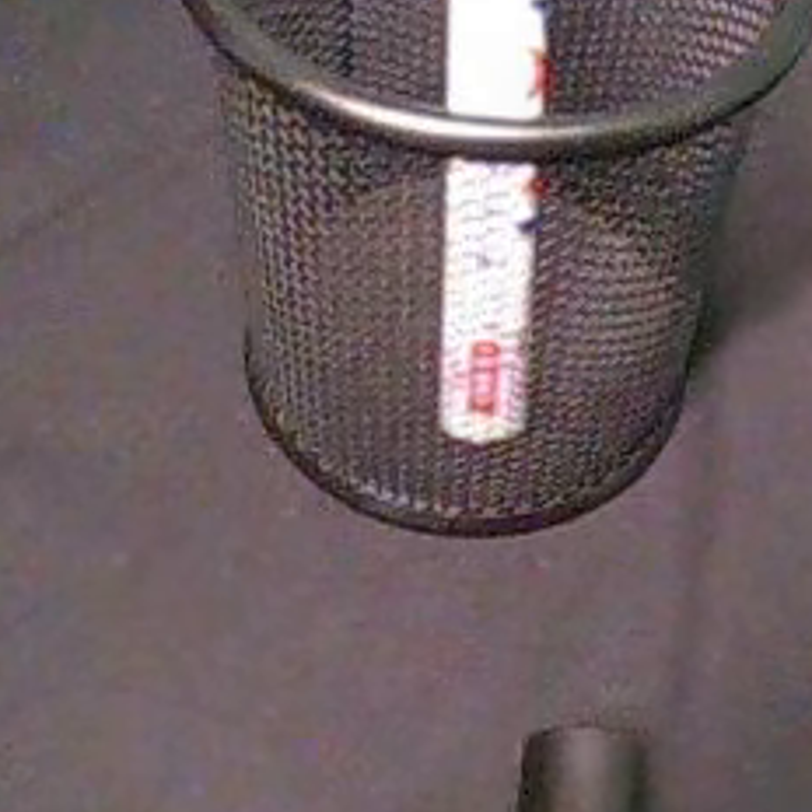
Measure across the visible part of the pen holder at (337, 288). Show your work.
Physical span ~ 7.8 cm
Opposite edges: (233, 176), (790, 71)
Span in pixels = sqrt((790 - 233)**2 + (176 - 71)**2) = 567 px
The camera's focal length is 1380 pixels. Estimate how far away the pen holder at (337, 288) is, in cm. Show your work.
Distance from the camera = focal length * physical span / span in pixels = 1380 * 7.8 / 567 = 19.0 cm
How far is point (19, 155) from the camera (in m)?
0.282
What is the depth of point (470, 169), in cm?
17.1
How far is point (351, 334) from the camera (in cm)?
20.5
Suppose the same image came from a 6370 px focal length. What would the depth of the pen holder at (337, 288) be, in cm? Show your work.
Distance from the camera = focal length * physical span / span in pixels = 6370 * 7.8 / 567 = 87.6 cm
